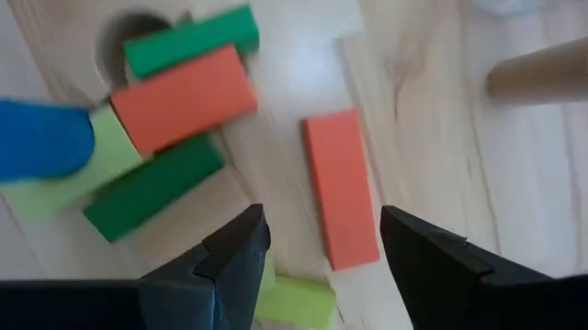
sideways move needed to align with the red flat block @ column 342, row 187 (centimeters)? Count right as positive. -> 1.3
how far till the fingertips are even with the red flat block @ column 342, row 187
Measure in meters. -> 0.056
